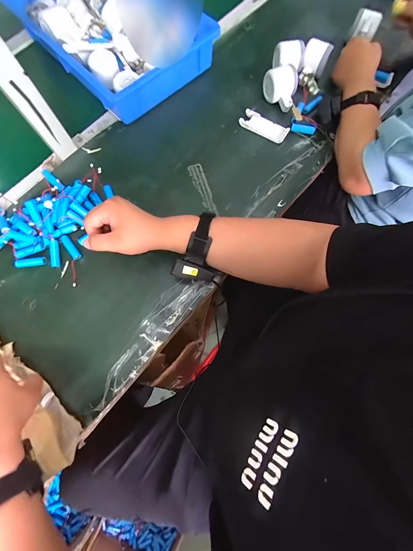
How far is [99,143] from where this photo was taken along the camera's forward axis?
0.49m

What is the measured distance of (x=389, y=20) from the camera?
49.4 cm

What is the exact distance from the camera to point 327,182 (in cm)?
58.0

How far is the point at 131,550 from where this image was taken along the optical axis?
2.710 feet

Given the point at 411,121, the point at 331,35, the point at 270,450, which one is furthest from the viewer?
the point at 331,35

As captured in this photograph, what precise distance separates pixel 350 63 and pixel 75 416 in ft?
2.82

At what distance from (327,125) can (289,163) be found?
0.11 meters

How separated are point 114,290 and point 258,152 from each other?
41.1 cm

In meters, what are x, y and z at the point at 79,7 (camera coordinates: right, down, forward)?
(-0.273, -0.578, 0.503)

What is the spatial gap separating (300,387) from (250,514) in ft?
0.39

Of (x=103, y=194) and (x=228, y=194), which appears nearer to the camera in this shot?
(x=103, y=194)

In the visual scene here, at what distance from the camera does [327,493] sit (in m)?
0.17

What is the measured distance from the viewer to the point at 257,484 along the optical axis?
0.21m

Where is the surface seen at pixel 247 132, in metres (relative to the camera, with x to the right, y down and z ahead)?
(0.090, -0.314, 0.513)

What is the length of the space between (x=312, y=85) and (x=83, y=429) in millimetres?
773

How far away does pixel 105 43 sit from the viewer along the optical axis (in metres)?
0.47

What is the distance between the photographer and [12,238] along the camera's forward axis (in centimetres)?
42.5

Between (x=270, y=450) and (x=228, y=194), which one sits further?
(x=228, y=194)

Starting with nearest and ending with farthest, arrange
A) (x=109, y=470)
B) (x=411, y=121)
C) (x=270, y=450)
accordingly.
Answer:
1. (x=270, y=450)
2. (x=411, y=121)
3. (x=109, y=470)

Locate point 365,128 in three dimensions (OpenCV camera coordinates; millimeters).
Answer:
(321, -297, 472)

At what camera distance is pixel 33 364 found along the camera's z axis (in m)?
0.39

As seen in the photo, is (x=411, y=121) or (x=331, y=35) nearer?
(x=411, y=121)

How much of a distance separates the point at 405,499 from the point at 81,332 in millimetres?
439
